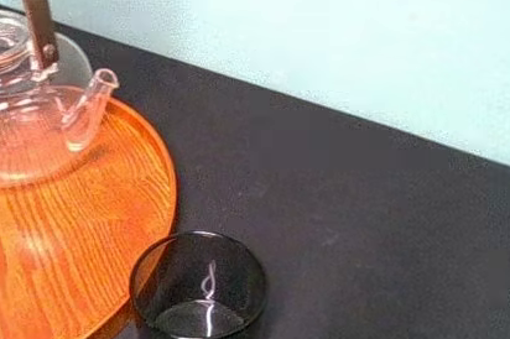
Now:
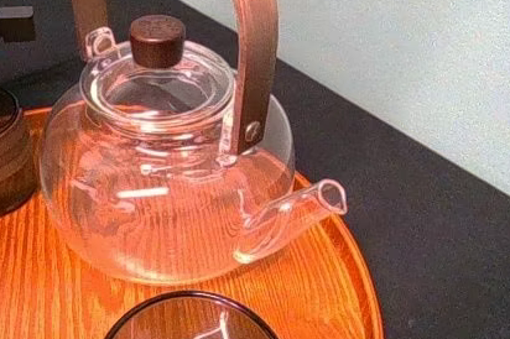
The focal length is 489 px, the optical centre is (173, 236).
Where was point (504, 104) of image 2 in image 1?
[234, 23]
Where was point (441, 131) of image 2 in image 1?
[207, 54]
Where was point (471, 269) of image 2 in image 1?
[234, 130]
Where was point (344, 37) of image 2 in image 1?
[127, 3]
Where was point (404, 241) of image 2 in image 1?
[190, 125]
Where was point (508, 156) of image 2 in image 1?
[248, 59]
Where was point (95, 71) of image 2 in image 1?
out of view
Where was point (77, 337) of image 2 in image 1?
out of view
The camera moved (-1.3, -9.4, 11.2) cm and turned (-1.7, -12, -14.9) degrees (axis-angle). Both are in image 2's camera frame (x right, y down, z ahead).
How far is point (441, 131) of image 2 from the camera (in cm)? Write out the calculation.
Same point in image 1: (207, 54)
Lens distortion: small
Without the rotation = (207, 54) rotated by (1.7, 12, 14.9) degrees = (364, 58)
Parallax in x = 364 − 441 = -77 px
Pixels from centre = 364 − 173 = 191 px
Depth = (focal length × move right − pixels from centre × move ahead) / parallax = (489 × (-1.3) − 191 × 11.2) / (-77) = (-635.7 − 2139.2) / (-77) = -2774.9 / (-77) = 36.0 cm
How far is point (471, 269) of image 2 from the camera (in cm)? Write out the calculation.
Same point in image 1: (234, 130)
Lens distortion: small
Without the rotation = (234, 130) rotated by (1.7, 12, 14.9) degrees = (372, 143)
Parallax in y = 143 − 269 = -126 px
Pixels from centre = 143 − 236 = -93 px
Depth = (focal length × move down − pixels from centre × move ahead) / parallax = (489 × (-9.4) − (-93) × 11.2) / (-126) = (-4596.6 − (-1041.6)) / (-126) = -3555 / (-126) = 28.2 cm
